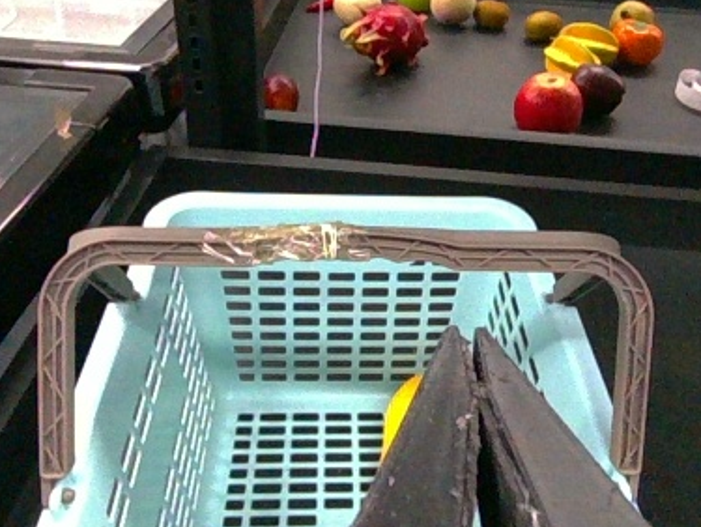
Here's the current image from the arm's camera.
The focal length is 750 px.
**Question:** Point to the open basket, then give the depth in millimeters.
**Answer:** 206,404, 632 millimeters

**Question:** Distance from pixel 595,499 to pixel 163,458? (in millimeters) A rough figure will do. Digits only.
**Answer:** 466

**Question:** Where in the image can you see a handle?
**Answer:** 329,247

